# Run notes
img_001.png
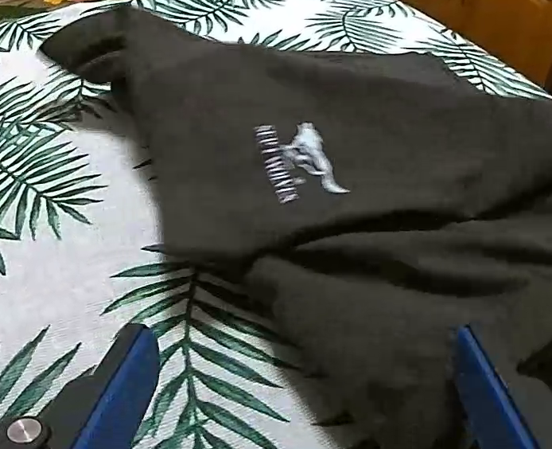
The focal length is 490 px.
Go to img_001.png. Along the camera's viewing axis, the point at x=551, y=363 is 6.1 inches out.
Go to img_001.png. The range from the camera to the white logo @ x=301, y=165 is 7.9 inches.
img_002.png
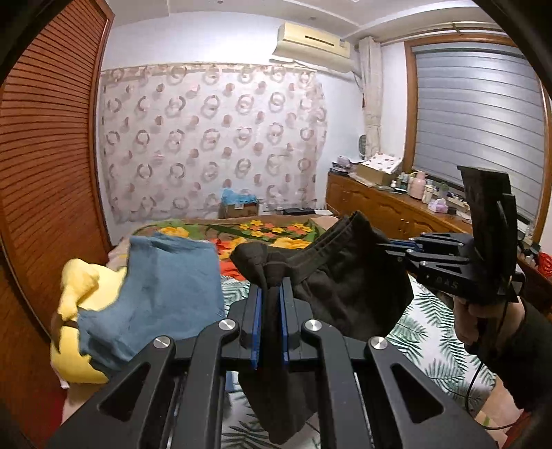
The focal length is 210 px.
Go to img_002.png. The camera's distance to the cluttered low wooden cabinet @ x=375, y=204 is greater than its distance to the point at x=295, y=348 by 60.7 inches.
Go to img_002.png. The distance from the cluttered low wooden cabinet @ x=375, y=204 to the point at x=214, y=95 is 65.2 inches.
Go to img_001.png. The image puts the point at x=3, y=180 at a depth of 8.4 inches.
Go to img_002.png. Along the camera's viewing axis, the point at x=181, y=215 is 74.0 inches out.
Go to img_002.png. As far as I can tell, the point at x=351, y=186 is 73.0 inches from the camera.
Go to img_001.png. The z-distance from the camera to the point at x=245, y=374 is 6.2 inches.
